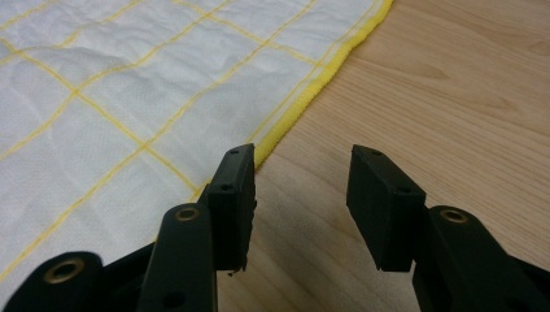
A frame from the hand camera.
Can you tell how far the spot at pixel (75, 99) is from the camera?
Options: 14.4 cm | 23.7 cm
14.4 cm
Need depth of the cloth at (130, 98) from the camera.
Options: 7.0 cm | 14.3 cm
14.3 cm
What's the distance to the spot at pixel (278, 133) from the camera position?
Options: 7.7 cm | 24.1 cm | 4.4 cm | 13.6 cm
13.6 cm
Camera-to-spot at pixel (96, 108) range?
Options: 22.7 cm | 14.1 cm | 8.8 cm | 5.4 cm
14.1 cm
